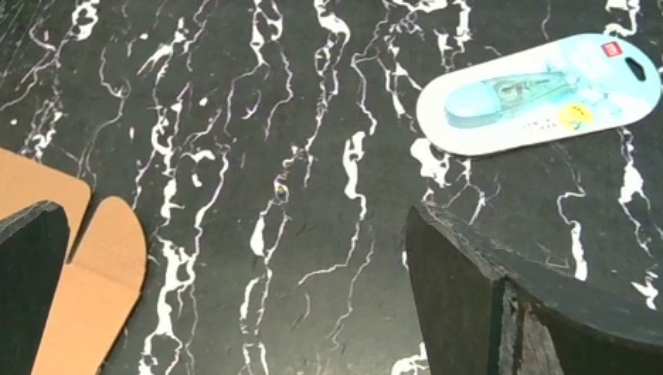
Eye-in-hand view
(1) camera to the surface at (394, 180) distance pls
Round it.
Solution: 42 cm.
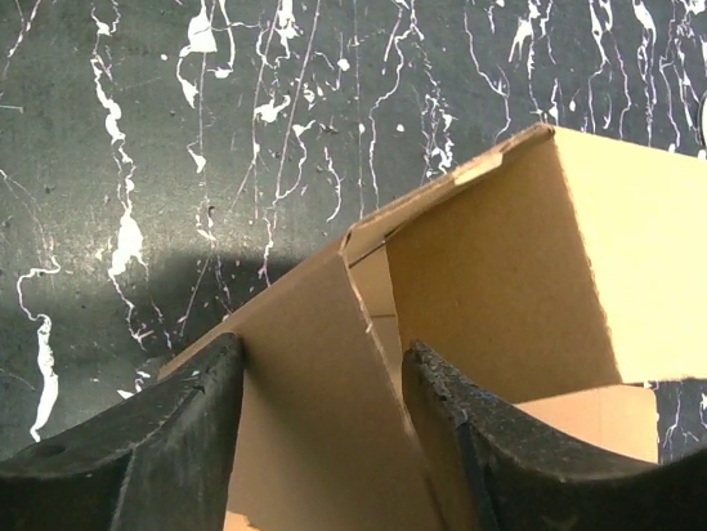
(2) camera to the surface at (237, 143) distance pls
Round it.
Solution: 28 cm.
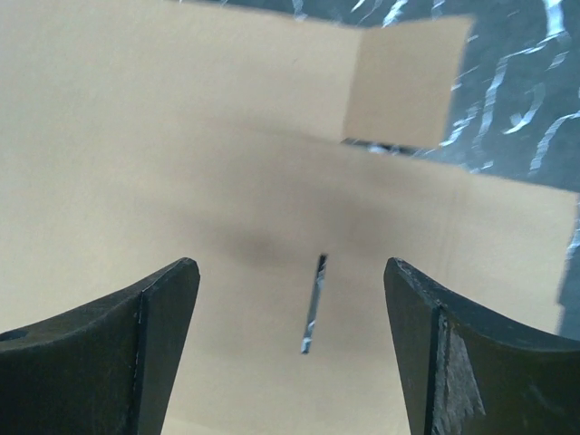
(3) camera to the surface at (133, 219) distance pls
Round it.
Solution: 23 cm.
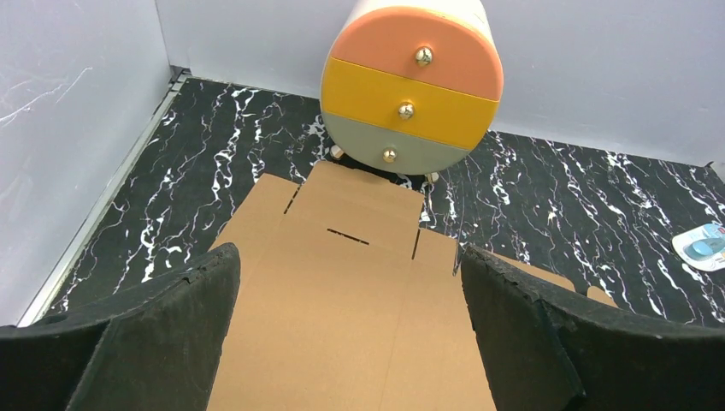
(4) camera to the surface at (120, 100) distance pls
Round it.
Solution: 52 cm.
